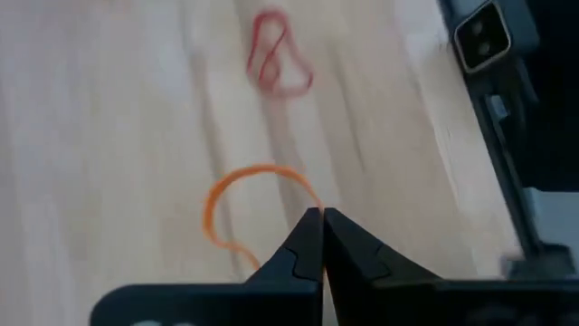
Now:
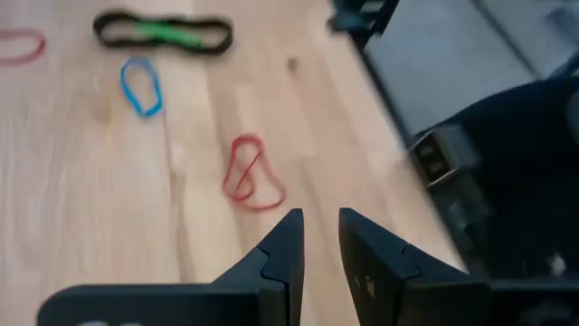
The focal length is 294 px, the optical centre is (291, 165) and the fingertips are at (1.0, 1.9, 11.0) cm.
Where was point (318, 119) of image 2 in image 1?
out of view
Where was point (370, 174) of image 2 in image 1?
[406, 59]
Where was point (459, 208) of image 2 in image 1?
[500, 98]
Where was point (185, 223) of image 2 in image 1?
[212, 114]
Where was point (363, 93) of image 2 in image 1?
out of view
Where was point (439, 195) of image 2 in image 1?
[478, 82]
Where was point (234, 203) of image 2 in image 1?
[260, 87]
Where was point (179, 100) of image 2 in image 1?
out of view
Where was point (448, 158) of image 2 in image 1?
[506, 32]
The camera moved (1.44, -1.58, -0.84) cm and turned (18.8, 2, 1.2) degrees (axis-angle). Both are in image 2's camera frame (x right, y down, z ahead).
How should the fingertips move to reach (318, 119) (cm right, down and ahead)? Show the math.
Match in image 1: out of view, so can't triangulate
Depth by eye ≈ 30.6 cm
Right of the camera = (x - centre x) * depth / focal length = (318 - 291) * 30.6 / 294 = 2.8 cm
Down from the camera = (y - centre y) * depth / focal length = (119 - 165) * 30.6 / 294 = -4.8 cm
Offset = (right, down, depth) - fingertips = (2.8, -4.8, 30.6) - (1.0, 1.9, 11.0) = (1.8, -6.7, 19.6) cm
Is that point where the fingertips would close? no
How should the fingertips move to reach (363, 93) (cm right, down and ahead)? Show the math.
Match in image 1: out of view, so can't triangulate
Depth by eye ≈ 33.1 cm
Right of the camera = (x - centre x) * depth / focal length = (363 - 291) * 33.1 / 294 = 8.1 cm
Down from the camera = (y - centre y) * depth / focal length = (93 - 165) * 33.1 / 294 = -8.1 cm
Offset = (right, down, depth) - fingertips = (8.1, -8.1, 33.1) - (1.0, 1.9, 11.0) = (7.1, -10.0, 22.1) cm
Is that point where the fingertips would close? no
